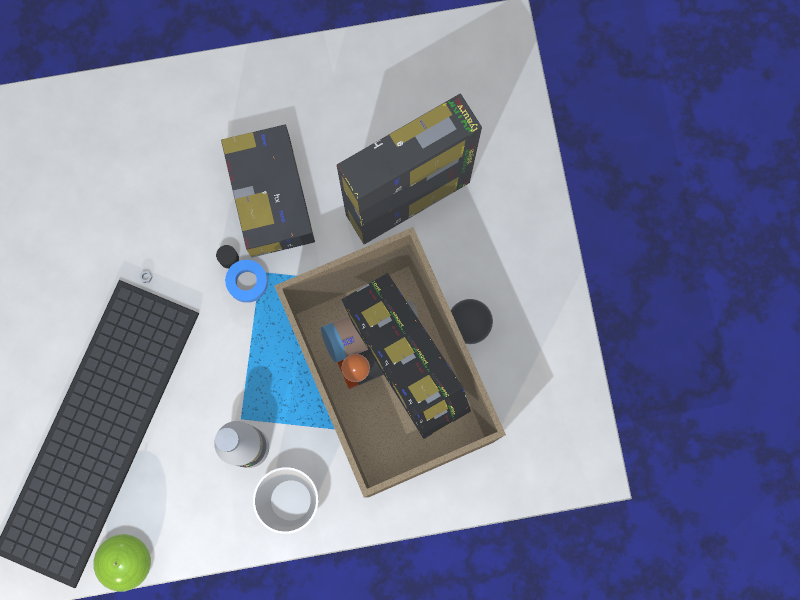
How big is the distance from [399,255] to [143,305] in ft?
1.30

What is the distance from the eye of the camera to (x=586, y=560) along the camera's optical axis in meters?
2.39

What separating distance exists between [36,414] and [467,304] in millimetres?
657

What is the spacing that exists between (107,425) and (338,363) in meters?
0.35

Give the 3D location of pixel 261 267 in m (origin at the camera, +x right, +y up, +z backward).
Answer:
(-0.207, 0.049, -1.779)

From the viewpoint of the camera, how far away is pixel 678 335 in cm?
246.8

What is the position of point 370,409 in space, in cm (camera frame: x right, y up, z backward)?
(-4.4, -16.2, -176.0)

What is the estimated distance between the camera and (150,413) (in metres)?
1.75

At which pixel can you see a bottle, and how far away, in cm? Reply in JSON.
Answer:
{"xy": [241, 444], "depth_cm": 156.2}

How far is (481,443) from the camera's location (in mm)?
1536

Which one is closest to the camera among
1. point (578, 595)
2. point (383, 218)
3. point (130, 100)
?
point (383, 218)

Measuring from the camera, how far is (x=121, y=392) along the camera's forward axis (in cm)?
175.1

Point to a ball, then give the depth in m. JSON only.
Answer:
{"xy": [355, 367], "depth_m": 1.664}

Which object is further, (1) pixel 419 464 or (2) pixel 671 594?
(2) pixel 671 594

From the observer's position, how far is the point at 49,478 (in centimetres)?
173.0

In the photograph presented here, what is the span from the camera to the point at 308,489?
1.73 metres

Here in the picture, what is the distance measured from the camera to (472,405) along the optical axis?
5.679 feet

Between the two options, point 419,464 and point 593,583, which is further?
point 593,583

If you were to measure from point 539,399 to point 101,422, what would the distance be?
2.117 ft
